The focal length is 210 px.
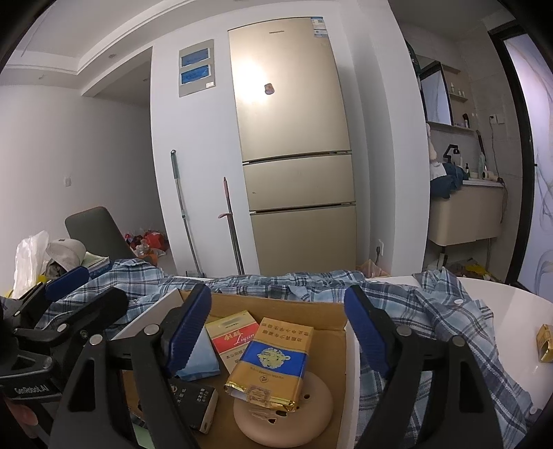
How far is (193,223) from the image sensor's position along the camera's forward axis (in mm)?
1673

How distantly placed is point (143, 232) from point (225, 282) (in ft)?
10.484

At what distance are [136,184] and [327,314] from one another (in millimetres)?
3380

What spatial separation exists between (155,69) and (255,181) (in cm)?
161.5

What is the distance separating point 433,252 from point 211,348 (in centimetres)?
190.3

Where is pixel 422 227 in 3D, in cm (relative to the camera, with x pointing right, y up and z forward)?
(86.0, 1.7, 103.5)

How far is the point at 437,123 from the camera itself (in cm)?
114.8

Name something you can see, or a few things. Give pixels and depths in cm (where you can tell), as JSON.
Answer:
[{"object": "open cardboard box", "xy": [332, 311], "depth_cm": 21.9}, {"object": "red-and-white pack", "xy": [232, 340], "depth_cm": 19.8}, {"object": "white tabletop", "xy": [501, 297]}, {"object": "blue-and-gold pack", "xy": [273, 359], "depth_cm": 15.4}, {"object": "bag", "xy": [31, 259]}, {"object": "small gold pack", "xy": [546, 344]}]

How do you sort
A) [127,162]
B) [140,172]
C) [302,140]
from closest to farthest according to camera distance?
1. [302,140]
2. [127,162]
3. [140,172]

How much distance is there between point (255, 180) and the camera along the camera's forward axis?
100.4cm

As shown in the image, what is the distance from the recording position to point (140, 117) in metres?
2.616

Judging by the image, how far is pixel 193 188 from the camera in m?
1.583

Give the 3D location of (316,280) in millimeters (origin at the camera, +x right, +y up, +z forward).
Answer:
(60, -75, 308)

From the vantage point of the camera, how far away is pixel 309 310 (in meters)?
0.226

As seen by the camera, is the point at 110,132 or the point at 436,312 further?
the point at 110,132

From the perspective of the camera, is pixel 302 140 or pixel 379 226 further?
pixel 379 226

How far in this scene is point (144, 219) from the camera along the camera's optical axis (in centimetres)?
286.5

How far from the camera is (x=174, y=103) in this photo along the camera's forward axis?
1.384 meters
